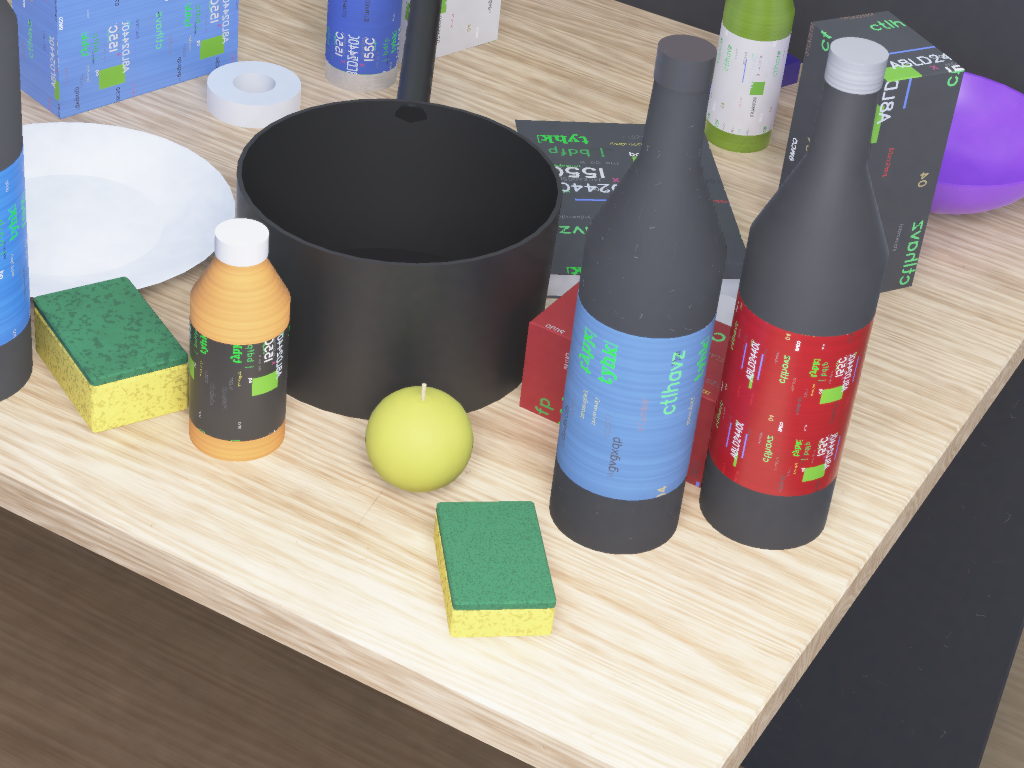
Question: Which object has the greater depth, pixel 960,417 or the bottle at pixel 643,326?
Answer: Pixel 960,417

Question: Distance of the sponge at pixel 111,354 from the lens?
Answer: About 1.25 metres

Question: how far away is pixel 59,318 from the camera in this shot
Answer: About 1.27 metres

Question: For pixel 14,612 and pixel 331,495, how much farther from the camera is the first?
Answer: About 1.09 metres

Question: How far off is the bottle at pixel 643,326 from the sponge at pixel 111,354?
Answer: About 0.33 metres

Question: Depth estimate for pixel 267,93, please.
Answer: About 1.57 metres

